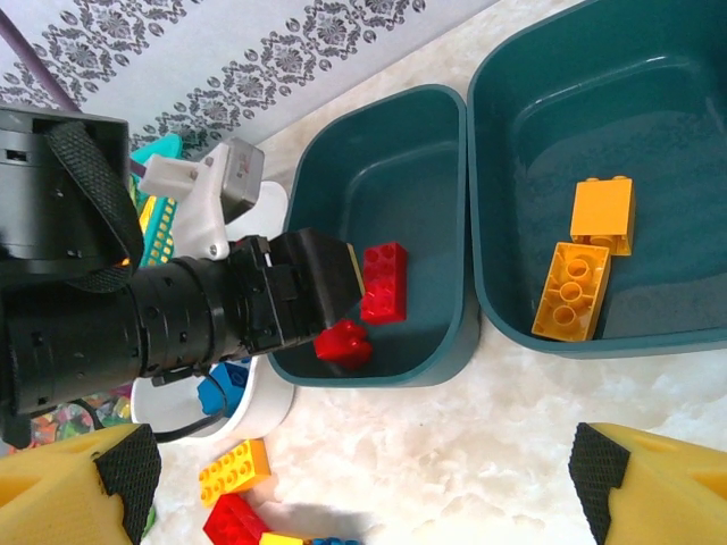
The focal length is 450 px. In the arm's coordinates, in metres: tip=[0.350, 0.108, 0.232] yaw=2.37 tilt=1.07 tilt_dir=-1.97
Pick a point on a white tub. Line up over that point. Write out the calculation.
White tub: pixel (273, 397)
Going straight down, the gripper lands at: (578, 492)
Gap right in the image ~ -0.208 m
Gap up in the image ~ 0.075 m
Image right, in the arm's axes = (cos(yaw), sin(yaw)) = (cos(2.37), sin(2.37)) = (-0.717, 0.697)
Image up, in the arm's axes = (-sin(yaw), cos(yaw)) = (-0.697, -0.717)
Move = gap right * image right + gap up * image up = -0.208 * (-0.717, 0.697) + 0.075 * (-0.697, -0.717) = (0.097, -0.199) m
Target = tip + move = (0.350, 0.108) + (0.097, -0.199) = (0.447, -0.091) m
Length of the move = sqrt(0.097**2 + (-0.199)**2) = 0.221 m
Lined up before moving (within 0.02 m)? 0.221 >= 0.02, so no
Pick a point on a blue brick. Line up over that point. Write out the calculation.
Blue brick: pixel (216, 392)
Going straight down, the gripper lands at: (578, 492)
Gap right in the image ~ -0.281 m
Gap up in the image ~ 0.091 m
Image right, in the arm's axes = (cos(yaw), sin(yaw)) = (cos(2.37), sin(2.37)) = (-0.717, 0.697)
Image up, in the arm's axes = (-sin(yaw), cos(yaw)) = (-0.697, -0.717)
Move = gap right * image right + gap up * image up = -0.281 * (-0.717, 0.697) + 0.091 * (-0.697, -0.717) = (0.138, -0.261) m
Target = tip + move = (0.350, 0.108) + (0.138, -0.261) = (0.488, -0.153) m
Length of the move = sqrt(0.138**2 + (-0.261)**2) = 0.295 m
Lined up before moving (within 0.02 m)? 0.295 >= 0.02, so no
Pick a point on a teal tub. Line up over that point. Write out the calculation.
Teal tub: pixel (659, 102)
Going straight down, the gripper lands at: (578, 492)
Gap right in the image ~ 0.111 m
Gap up in the image ~ 0.245 m
Image right, in the arm's axes = (cos(yaw), sin(yaw)) = (cos(2.37), sin(2.37)) = (-0.717, 0.697)
Image up, in the arm's axes = (-sin(yaw), cos(yaw)) = (-0.697, -0.717)
Move = gap right * image right + gap up * image up = 0.111 * (-0.717, 0.697) + 0.245 * (-0.697, -0.717) = (-0.250, -0.098) m
Target = tip + move = (0.350, 0.108) + (-0.250, -0.098) = (0.100, 0.010) m
Length of the move = sqrt((-0.250)**2 + (-0.098)**2) = 0.269 m
Lined up before moving (within 0.02 m)? 0.269 >= 0.02, so no
